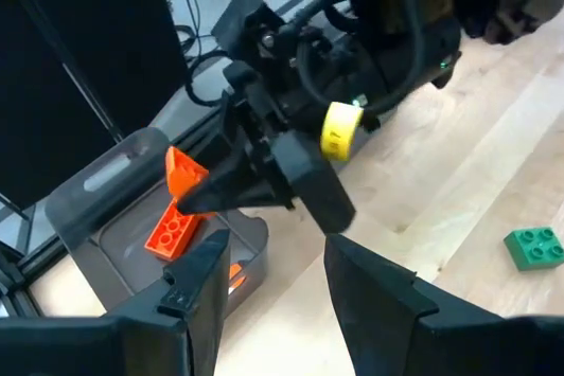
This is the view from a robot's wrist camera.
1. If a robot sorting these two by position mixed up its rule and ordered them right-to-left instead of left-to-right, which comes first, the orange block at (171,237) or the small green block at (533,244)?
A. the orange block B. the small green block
B
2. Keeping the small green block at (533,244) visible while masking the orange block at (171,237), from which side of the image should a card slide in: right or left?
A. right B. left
B
